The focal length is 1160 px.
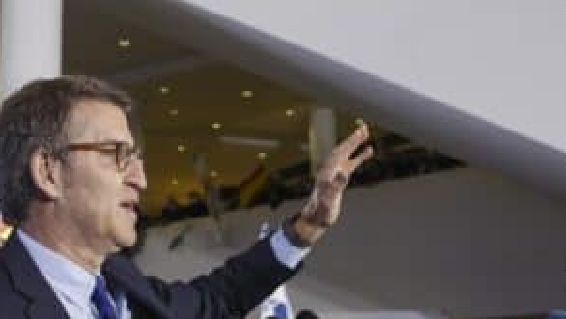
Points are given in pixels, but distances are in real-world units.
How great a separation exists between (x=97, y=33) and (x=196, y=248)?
3.35 m

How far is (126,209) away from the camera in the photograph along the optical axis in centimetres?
172

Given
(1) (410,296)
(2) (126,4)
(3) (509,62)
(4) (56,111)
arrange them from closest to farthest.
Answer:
(4) (56,111) < (3) (509,62) < (2) (126,4) < (1) (410,296)

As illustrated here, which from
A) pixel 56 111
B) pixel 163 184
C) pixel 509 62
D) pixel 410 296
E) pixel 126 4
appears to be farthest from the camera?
pixel 163 184

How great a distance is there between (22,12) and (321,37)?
2.85 meters

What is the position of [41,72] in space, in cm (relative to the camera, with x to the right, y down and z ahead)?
(-229, -83, 1086)

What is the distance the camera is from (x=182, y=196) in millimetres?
26423

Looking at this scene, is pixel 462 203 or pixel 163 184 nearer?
pixel 462 203

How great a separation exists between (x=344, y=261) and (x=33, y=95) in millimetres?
13440

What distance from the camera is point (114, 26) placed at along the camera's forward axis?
52.3 ft

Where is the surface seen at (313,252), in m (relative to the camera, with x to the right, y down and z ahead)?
(0.40, 1.20, 15.09)

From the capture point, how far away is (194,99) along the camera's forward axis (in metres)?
19.8

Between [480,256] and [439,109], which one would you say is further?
[480,256]

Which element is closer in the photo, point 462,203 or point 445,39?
point 445,39

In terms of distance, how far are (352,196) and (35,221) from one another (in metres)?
13.6

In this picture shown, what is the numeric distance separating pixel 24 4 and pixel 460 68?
4109mm

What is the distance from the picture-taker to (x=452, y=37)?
10480 mm

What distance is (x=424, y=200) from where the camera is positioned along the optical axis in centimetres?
1457

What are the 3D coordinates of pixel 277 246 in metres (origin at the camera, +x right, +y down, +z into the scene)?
(-0.01, 0.18, 2.45)

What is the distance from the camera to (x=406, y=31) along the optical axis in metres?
10.6

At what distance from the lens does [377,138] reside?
15837 millimetres

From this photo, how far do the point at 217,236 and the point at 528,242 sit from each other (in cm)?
420

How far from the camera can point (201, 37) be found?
12090 mm
